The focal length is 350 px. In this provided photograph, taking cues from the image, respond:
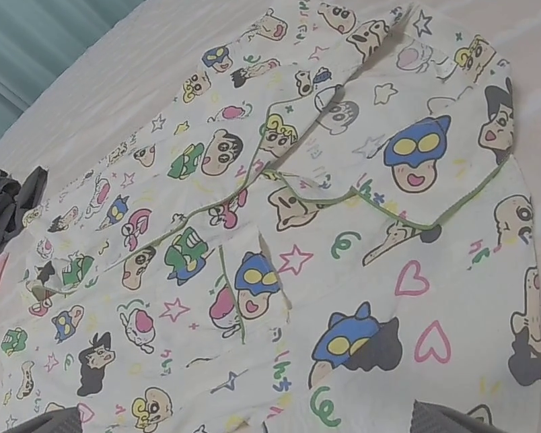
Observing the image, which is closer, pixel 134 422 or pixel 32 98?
pixel 134 422

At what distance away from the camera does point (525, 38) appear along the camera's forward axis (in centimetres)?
25.1

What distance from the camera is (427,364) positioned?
0.543 ft

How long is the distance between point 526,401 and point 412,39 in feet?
0.971

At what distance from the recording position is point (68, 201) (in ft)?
1.568

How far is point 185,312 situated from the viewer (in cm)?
26.9

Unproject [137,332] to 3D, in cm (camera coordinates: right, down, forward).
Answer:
(-11.6, 10.1, 28.1)

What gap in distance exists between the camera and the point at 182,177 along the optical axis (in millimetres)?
363

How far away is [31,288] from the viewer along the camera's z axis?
0.409 metres

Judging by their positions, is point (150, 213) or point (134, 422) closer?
point (134, 422)

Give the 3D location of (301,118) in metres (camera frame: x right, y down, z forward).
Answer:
(0.029, -0.089, 0.313)

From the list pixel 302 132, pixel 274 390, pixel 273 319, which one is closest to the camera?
pixel 274 390

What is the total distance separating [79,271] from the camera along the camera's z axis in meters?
0.375

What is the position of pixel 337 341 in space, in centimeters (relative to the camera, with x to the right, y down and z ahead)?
(3.9, 7.1, 19.2)

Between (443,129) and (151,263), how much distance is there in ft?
0.869

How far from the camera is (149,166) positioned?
1.340ft

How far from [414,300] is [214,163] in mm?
232

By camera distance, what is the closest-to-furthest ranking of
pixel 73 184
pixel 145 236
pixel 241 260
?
pixel 241 260, pixel 145 236, pixel 73 184

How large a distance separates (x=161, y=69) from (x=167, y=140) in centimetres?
25.4

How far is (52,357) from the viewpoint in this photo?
0.316m

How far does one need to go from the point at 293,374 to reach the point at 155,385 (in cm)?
12.2

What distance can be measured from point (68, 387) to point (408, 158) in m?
0.355

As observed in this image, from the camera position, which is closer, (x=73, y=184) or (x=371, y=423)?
(x=371, y=423)
